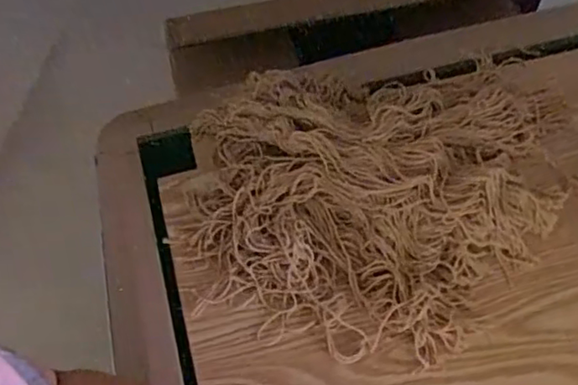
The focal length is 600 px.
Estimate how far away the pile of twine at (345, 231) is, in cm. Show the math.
Opposite edges: (189, 196), (569, 196)
Real size ≈ 34.2 cm
Size in pixels = 569 - 189 = 380 px
Distance from the camera = focal length · real size / size in pixels = 600 · 34.2 / 380 = 54.0 cm
